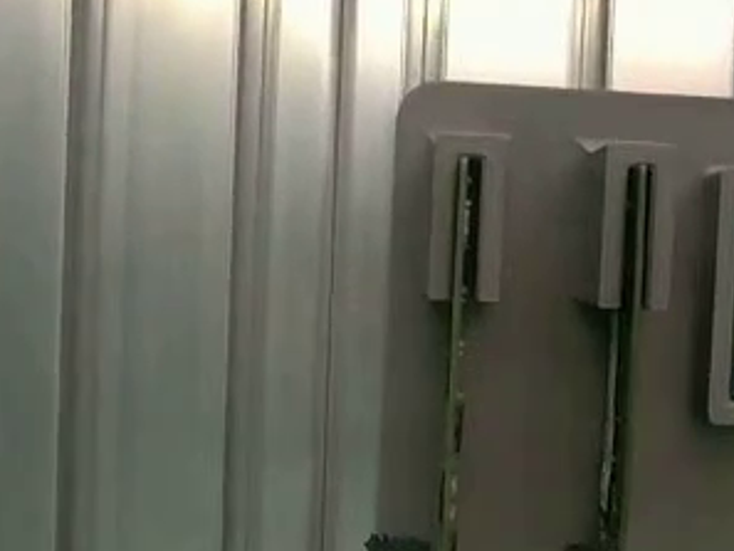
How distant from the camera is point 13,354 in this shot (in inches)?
9.45

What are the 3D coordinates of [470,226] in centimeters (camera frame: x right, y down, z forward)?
(2.2, -1.1, 20.7)

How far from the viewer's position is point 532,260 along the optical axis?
0.741 ft

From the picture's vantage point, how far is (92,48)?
23.9cm

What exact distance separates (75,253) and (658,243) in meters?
0.14

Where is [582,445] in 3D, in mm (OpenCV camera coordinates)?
(51, 40, 226)

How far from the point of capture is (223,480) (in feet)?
0.79

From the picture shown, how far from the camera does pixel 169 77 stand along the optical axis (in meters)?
0.24

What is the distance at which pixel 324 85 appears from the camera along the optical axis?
9.27 inches

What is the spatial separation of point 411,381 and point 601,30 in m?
0.10

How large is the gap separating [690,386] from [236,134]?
124mm

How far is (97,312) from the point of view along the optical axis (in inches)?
9.43

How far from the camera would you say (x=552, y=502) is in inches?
8.90

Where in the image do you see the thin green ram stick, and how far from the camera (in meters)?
(460,379), 0.221 meters

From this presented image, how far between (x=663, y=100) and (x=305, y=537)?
5.33 inches
